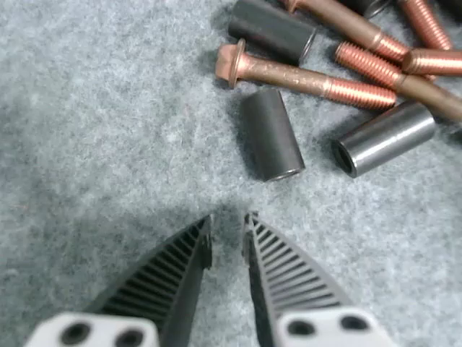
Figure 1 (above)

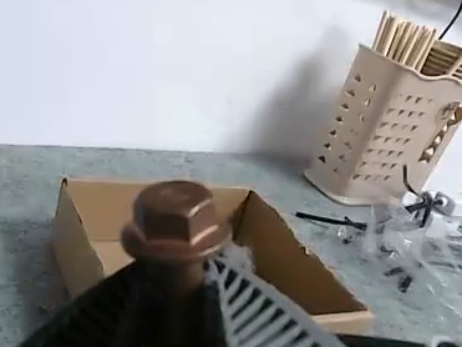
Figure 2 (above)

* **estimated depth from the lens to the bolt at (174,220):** 0.110 m
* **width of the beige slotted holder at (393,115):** 0.160 m
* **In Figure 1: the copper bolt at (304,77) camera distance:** 0.129 m
